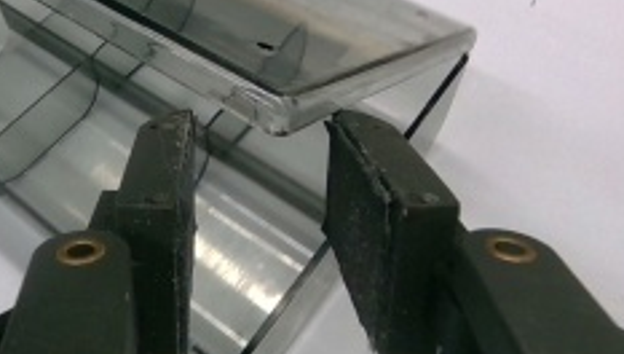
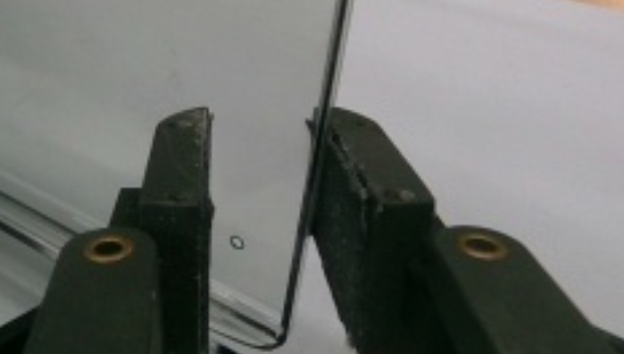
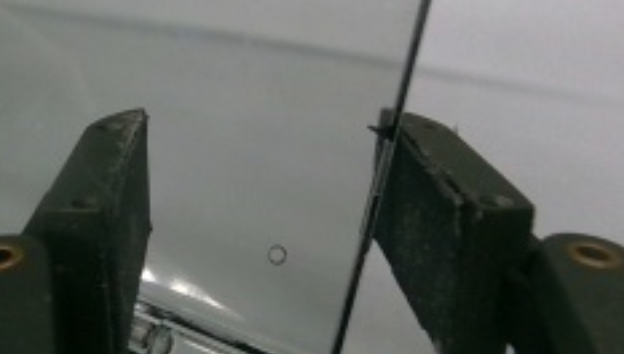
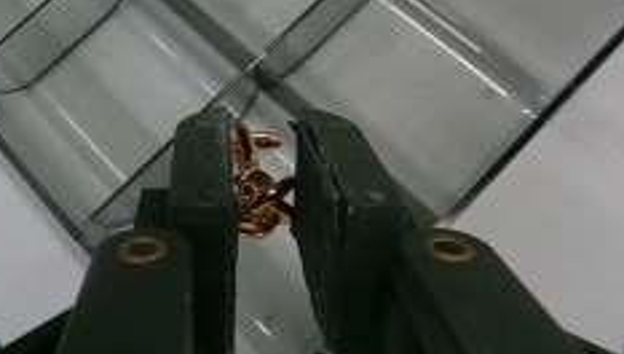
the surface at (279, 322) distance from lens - 0.158 metres
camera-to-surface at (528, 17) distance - 0.181 metres
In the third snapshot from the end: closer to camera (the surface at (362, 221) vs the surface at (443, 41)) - the surface at (362, 221)
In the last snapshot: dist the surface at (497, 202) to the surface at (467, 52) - 0.045 metres
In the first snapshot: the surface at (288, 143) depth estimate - 0.220 metres
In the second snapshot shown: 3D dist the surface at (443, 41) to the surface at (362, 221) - 0.174 metres
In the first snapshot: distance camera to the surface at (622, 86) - 0.242 metres
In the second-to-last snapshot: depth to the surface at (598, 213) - 0.146 metres
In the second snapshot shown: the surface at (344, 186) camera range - 0.083 metres
